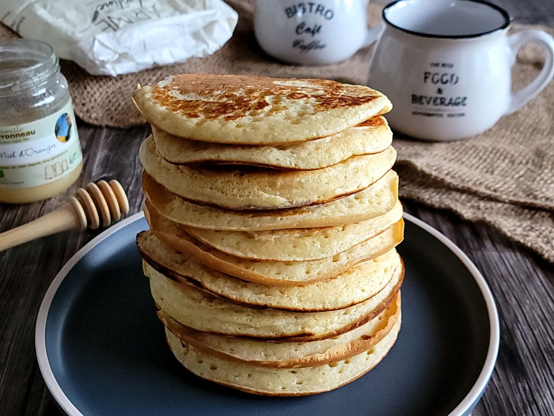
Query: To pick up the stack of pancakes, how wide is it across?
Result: 116 millimetres
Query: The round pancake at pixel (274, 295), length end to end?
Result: 107 millimetres
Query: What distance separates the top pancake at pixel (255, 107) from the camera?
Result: 371 millimetres
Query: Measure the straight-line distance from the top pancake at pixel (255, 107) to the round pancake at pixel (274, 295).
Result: 84 millimetres
